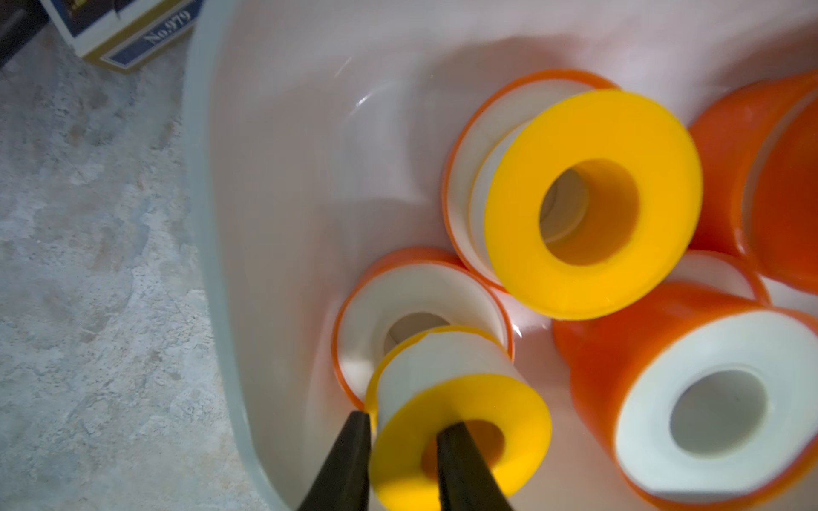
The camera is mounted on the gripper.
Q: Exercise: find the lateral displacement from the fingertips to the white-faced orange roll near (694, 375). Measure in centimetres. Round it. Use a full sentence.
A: To be in line with the white-faced orange roll near (694, 375), the fingertips should slide 9 cm right.
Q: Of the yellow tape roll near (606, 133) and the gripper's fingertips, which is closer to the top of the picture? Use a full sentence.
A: The yellow tape roll near (606, 133) is nearer the top of the picture than the gripper's fingertips.
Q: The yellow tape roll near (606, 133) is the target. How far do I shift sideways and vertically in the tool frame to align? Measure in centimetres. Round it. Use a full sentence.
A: To line the gripper up with the yellow tape roll near (606, 133) in its own frame, it should move 5 cm right and 8 cm up.
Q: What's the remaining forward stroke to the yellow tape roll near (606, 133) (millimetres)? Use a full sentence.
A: Projected onto the approach axis, the distance from the fingertips to the yellow tape roll near (606, 133) comes to 16 mm.
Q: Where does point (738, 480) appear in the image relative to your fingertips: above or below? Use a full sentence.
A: Point (738, 480) appears below the fingertips in the image.
